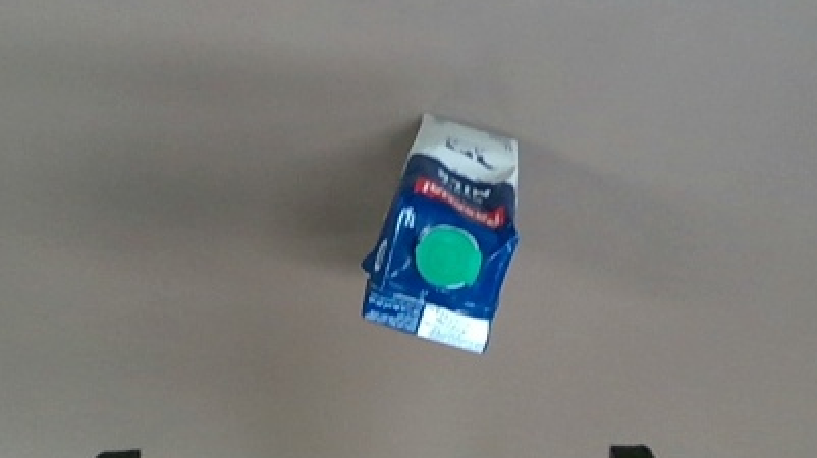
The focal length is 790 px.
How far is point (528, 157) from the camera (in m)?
0.61
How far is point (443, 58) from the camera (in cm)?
59.2
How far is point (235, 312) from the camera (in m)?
0.66
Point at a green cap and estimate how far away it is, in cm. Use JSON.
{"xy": [449, 257], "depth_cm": 41.5}
